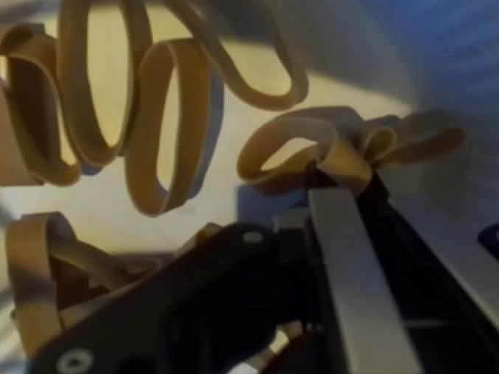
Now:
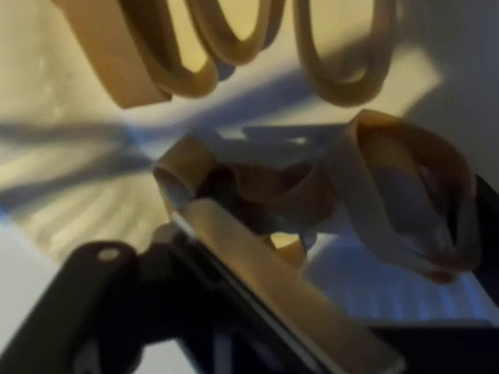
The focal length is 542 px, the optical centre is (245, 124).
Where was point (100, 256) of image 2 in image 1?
on the gripper
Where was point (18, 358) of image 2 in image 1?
on the gripper
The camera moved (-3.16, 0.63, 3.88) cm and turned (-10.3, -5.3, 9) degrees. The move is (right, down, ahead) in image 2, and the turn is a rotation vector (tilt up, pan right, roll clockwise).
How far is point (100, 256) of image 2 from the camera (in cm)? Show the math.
Match in image 1: it moves with the camera, so can't triangulate
Estimated depth ≈ 10.7 cm
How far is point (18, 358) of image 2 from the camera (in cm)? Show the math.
Match in image 1: it moves with the camera, so can't triangulate
Estimated depth ≈ 8.0 cm
